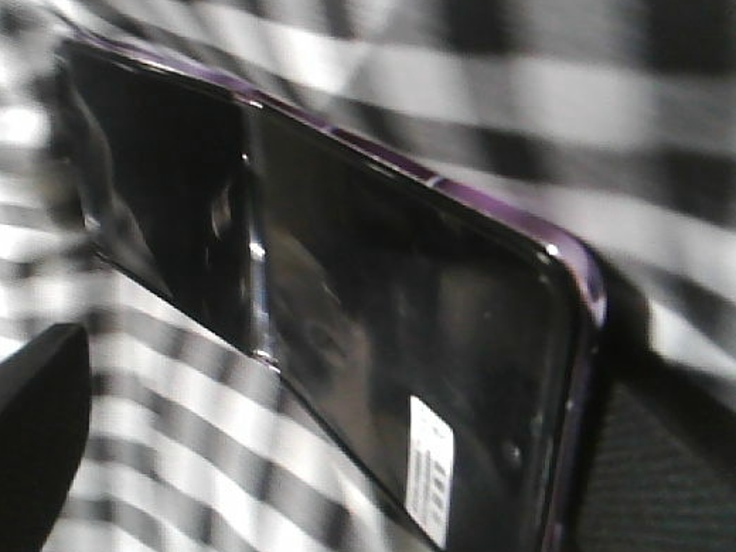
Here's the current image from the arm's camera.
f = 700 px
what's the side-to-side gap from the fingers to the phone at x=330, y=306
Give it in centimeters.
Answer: Right 0.2 centimeters
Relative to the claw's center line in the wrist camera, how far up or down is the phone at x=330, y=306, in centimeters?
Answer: Up 0.8 centimeters
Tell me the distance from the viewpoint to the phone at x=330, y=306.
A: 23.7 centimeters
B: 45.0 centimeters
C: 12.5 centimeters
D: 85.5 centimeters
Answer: C
